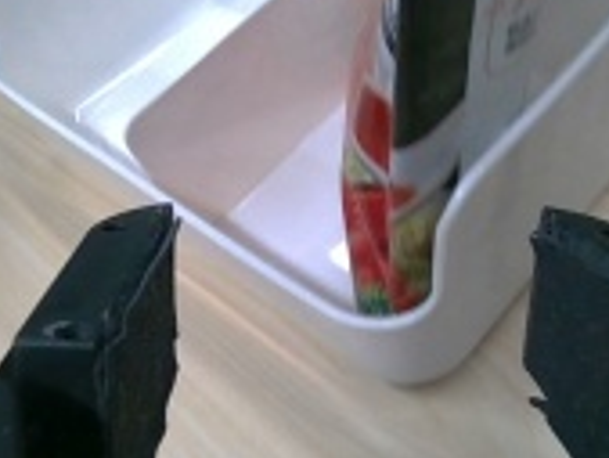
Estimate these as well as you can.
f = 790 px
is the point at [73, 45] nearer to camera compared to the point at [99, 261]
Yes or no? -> No.
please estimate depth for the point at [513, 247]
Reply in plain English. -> The camera is 21.1 cm from the point at [513, 247].
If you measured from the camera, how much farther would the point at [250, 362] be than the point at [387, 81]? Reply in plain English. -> The point at [250, 362] sits 7.9 cm further back.
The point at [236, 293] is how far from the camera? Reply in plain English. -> Depth: 27.6 cm.
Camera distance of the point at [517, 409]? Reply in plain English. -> 22.7 cm from the camera.
